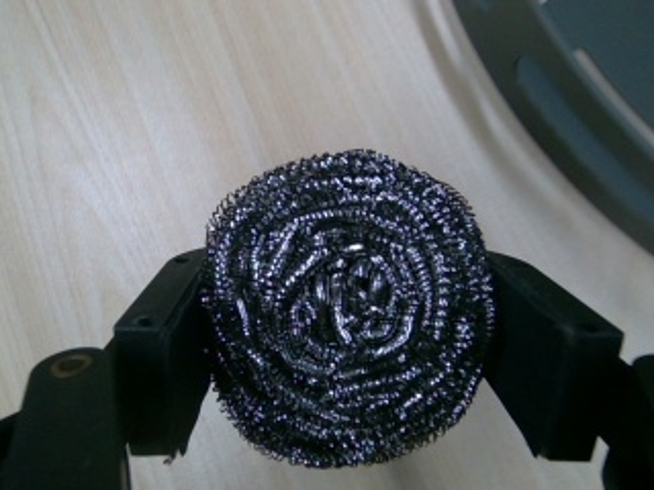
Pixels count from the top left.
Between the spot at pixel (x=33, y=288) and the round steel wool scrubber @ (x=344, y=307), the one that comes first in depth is the round steel wool scrubber @ (x=344, y=307).
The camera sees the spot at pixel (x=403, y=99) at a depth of 7 inches.
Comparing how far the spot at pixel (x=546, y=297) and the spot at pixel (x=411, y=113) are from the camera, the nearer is the spot at pixel (x=546, y=297).
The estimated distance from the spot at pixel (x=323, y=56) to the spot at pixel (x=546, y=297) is 5 inches.
